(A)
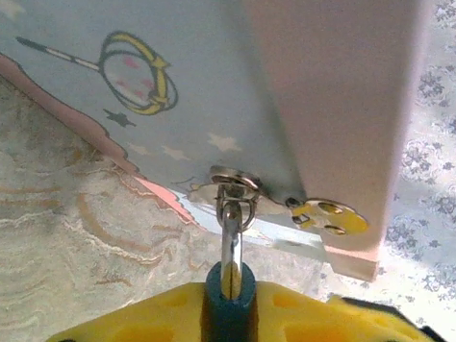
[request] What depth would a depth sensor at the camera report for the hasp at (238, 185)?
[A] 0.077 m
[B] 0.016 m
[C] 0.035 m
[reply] A
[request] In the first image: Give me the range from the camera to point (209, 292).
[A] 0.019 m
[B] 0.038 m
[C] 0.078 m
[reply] C
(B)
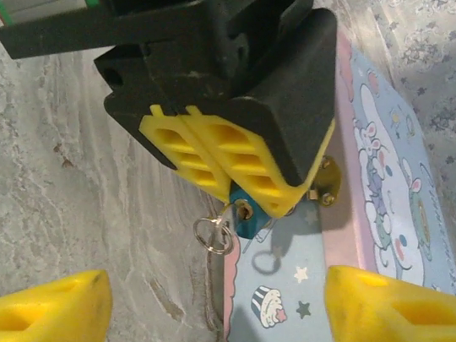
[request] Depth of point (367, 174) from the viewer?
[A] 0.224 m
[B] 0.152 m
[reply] B
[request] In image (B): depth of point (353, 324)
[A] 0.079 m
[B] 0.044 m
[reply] A
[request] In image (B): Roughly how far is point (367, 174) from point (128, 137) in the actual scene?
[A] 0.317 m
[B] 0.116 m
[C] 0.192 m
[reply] B
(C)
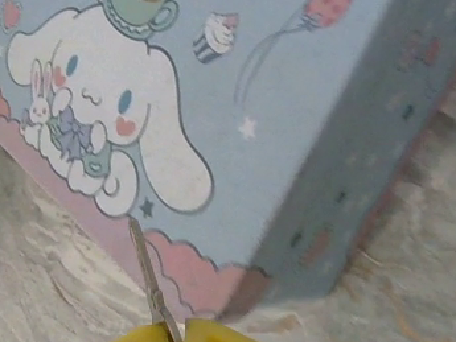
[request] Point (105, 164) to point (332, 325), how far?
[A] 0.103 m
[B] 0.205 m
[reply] A
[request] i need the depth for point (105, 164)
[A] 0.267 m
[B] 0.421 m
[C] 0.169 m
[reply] C
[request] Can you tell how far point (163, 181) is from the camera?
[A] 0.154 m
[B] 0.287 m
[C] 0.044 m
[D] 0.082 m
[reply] A
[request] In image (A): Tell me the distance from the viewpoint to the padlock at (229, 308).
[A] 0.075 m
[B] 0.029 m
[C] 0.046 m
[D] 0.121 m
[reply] A
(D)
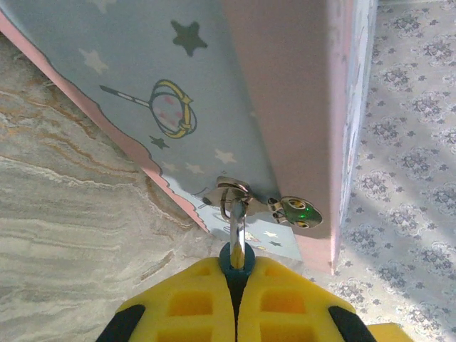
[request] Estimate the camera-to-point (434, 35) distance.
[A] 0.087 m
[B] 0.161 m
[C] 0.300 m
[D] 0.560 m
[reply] D
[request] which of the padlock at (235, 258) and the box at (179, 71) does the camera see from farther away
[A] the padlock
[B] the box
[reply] A
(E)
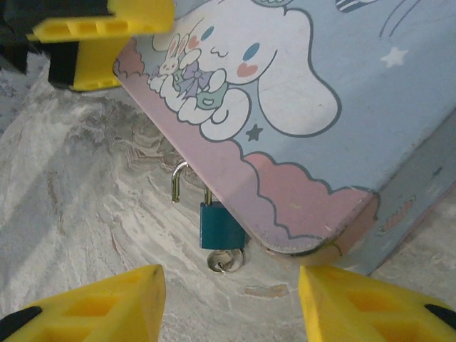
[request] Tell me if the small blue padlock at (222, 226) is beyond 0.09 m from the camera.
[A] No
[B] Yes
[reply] B
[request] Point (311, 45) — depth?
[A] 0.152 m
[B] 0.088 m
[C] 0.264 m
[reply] B
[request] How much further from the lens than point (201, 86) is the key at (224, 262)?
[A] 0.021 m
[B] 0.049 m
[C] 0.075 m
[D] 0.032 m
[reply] B
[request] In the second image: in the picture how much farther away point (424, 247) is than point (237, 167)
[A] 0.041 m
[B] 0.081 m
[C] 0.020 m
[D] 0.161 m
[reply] B
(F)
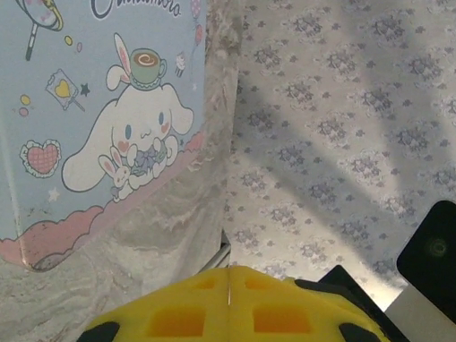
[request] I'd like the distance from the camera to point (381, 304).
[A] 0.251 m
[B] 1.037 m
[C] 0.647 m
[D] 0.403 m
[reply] C
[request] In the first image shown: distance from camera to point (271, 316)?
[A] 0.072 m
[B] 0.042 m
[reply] A
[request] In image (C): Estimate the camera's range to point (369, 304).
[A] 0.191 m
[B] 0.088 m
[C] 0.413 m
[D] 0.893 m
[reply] A
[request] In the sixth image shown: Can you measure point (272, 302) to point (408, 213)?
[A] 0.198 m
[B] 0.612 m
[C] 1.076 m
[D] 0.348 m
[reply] B
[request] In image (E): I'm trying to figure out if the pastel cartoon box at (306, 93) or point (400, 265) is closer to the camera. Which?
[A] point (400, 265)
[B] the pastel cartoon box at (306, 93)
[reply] B
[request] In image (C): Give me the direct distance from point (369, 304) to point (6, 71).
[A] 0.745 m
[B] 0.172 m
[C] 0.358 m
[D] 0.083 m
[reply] B
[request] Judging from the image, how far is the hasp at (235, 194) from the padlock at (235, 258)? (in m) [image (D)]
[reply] 0.020 m.
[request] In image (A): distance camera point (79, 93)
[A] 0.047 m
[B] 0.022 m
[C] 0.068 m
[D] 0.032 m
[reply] C
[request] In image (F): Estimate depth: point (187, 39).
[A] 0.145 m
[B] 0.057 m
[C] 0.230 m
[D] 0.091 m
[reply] C
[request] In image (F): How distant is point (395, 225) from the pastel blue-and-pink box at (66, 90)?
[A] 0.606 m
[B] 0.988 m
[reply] A
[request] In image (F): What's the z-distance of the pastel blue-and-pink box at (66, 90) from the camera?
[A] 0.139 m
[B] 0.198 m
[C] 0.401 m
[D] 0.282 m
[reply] A
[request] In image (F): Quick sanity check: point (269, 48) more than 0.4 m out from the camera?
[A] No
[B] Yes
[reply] B
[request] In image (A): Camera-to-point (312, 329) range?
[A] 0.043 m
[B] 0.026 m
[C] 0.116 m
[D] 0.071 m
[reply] D
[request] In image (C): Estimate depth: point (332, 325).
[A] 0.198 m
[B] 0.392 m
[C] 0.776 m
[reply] A
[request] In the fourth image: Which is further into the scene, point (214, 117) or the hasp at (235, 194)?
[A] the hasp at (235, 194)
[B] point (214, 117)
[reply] A
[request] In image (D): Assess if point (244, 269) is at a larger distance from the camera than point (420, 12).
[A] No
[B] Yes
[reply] A
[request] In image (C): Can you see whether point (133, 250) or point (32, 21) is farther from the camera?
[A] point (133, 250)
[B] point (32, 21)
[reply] B
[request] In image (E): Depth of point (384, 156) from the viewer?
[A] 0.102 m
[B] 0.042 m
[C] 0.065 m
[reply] C
